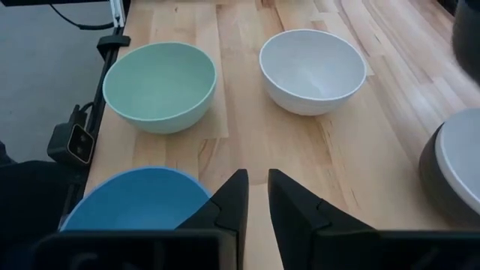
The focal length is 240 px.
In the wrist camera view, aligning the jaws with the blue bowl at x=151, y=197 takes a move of 108 mm left and 103 mm down.
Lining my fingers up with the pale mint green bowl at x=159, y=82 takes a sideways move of 136 mm left.
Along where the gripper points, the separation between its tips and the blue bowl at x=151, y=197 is 134 mm.
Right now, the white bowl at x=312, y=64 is 340 mm from the gripper tips.
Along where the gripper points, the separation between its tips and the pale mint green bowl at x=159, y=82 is 292 mm.
